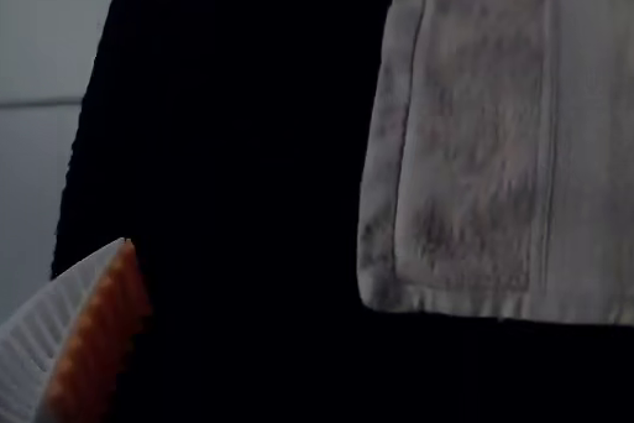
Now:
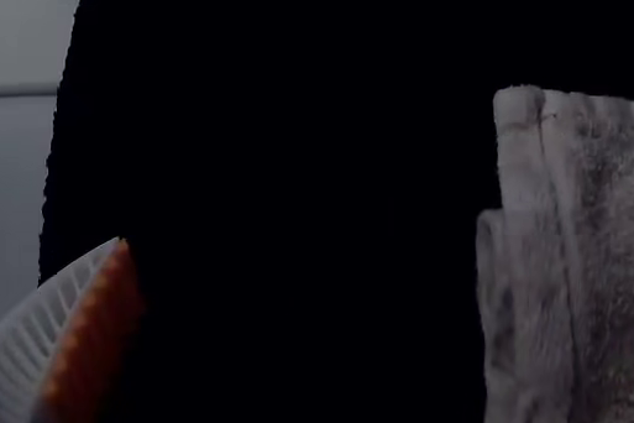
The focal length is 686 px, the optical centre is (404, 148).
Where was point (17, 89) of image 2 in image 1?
[58, 100]
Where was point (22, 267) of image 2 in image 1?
[50, 213]
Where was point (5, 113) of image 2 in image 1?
[49, 116]
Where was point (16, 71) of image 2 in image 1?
[57, 88]
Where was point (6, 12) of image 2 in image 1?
[53, 50]
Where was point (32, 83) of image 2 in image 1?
[67, 96]
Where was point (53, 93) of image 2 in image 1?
[80, 103]
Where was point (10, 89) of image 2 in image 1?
[53, 100]
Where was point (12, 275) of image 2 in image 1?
[43, 218]
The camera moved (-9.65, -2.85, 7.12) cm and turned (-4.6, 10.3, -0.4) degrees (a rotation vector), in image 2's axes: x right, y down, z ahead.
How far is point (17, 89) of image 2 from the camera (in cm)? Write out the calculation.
Same point in image 1: (58, 100)
Lens distortion: too large to triangulate
Estimated depth ≈ 19.1 cm
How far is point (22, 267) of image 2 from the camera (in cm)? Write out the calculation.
Same point in image 1: (50, 213)
Lens distortion: too large to triangulate
Estimated depth ≈ 17.4 cm
